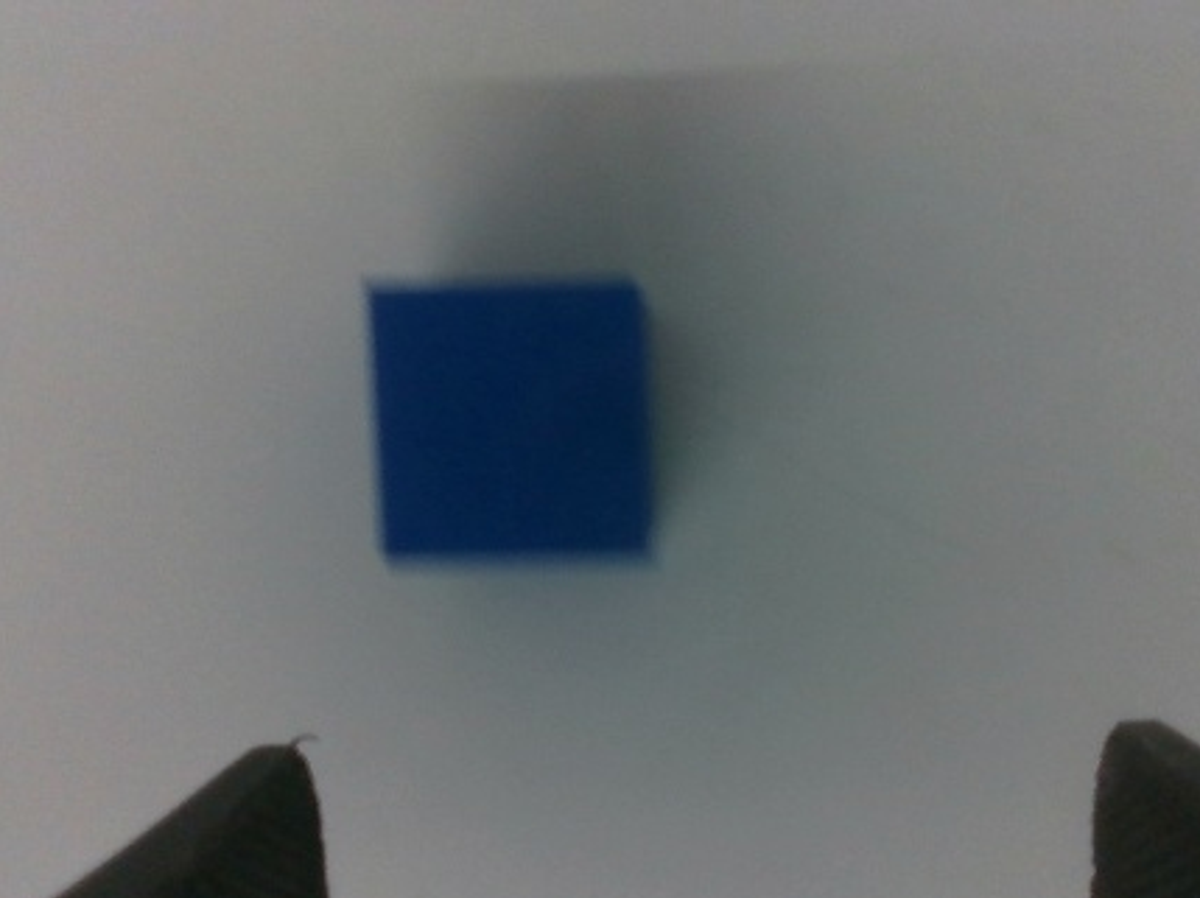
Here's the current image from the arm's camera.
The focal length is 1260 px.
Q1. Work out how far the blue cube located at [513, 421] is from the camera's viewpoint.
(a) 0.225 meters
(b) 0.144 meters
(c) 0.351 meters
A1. a

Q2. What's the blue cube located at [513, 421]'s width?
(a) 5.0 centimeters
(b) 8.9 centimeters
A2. a

